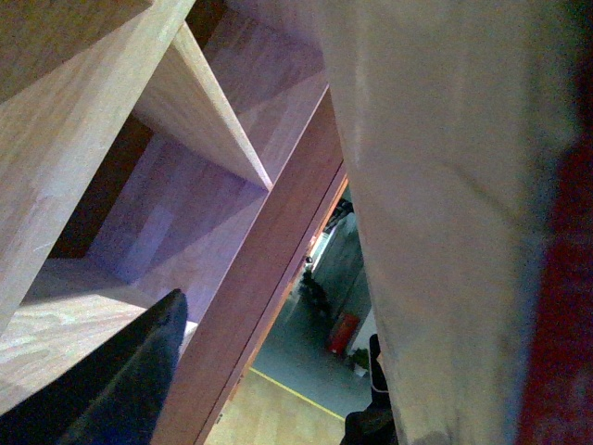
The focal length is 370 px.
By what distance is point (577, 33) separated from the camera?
2.79 inches

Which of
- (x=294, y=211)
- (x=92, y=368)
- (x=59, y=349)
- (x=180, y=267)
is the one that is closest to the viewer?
(x=92, y=368)

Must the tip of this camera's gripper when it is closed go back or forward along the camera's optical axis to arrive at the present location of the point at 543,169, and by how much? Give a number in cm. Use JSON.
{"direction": "back", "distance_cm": 2.1}

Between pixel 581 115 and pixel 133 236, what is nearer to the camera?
pixel 581 115

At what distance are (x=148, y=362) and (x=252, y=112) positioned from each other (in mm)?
754

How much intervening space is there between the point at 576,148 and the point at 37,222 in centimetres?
22.6

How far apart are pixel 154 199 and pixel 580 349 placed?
0.780 m

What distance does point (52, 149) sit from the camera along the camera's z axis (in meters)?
0.190

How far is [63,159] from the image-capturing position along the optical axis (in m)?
0.192

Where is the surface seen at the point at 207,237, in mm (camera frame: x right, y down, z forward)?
(-179, 20, 746)

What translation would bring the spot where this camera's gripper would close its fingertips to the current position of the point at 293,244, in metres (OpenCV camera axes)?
(-0.016, 0.016, 0.745)

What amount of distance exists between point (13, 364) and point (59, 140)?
301 millimetres

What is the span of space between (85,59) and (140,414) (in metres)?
0.189

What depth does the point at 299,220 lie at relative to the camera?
854 millimetres

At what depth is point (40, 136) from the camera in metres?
0.189

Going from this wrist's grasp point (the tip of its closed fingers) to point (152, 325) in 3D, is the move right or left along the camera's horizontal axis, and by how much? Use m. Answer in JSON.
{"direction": "left", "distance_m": 0.041}

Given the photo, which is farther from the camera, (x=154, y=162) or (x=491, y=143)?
(x=154, y=162)

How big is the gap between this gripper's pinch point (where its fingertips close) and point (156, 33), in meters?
0.194

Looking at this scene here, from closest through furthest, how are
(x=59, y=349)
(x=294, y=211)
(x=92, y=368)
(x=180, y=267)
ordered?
(x=92, y=368), (x=59, y=349), (x=180, y=267), (x=294, y=211)

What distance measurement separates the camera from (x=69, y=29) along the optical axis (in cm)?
19.2

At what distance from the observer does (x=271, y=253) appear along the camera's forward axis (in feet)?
2.761

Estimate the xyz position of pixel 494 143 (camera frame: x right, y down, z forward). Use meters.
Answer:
(0.046, -0.020, 0.086)

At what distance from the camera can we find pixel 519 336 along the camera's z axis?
8.5 cm

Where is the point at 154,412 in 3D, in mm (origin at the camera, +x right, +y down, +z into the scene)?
(-32, 42, 84)

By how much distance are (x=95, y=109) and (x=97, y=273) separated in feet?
2.030

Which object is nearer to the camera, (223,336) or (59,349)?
(59,349)

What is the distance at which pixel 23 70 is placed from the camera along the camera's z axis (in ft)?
0.623
